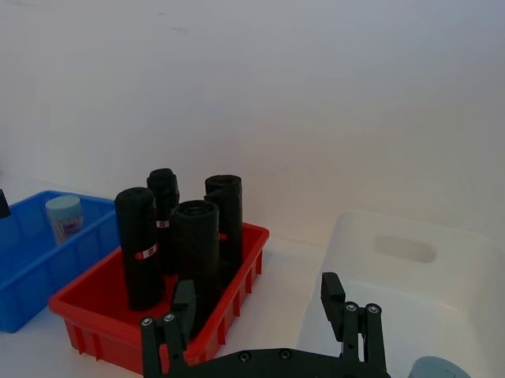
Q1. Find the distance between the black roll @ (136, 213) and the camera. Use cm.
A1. 34.3cm.

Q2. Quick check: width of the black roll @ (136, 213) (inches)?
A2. 1.5in.

